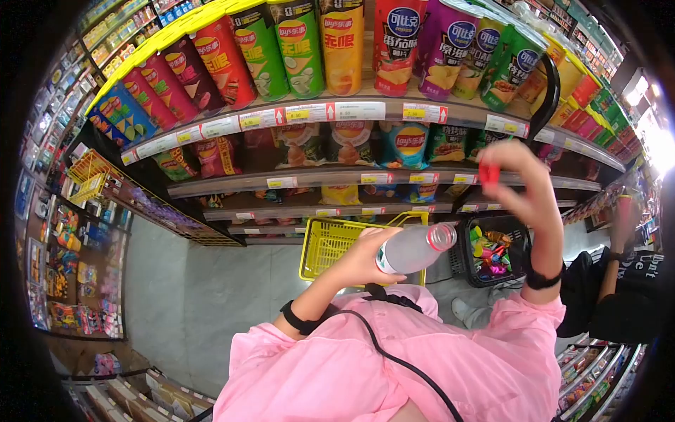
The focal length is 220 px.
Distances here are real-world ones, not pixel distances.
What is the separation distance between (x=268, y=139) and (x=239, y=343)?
1.790 ft

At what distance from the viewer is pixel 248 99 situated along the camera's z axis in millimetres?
373

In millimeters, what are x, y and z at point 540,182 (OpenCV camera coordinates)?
(199, -30, 142)

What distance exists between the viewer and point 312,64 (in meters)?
0.30

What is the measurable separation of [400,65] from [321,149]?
1.147ft

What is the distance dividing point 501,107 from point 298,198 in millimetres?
784

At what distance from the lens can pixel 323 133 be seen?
597 mm

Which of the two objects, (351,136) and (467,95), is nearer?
(467,95)

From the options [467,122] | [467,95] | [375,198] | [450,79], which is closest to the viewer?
[450,79]

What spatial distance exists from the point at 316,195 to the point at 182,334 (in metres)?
1.67

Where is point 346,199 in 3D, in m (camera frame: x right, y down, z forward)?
(0.034, -0.046, 0.840)

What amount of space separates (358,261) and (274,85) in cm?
34.6

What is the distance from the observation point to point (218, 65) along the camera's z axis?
0.26 metres

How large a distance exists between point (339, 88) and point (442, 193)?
2.193 ft

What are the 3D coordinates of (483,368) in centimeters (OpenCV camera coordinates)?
(15.8, 17.2, 14.8)

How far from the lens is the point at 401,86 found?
341 millimetres

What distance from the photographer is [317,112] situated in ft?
1.25

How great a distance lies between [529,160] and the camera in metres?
0.14

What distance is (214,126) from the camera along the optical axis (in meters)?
0.39

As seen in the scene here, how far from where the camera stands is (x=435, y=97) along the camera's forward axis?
0.35 meters

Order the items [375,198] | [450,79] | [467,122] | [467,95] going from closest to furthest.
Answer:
[450,79], [467,95], [467,122], [375,198]

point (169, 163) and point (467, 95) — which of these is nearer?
point (467, 95)
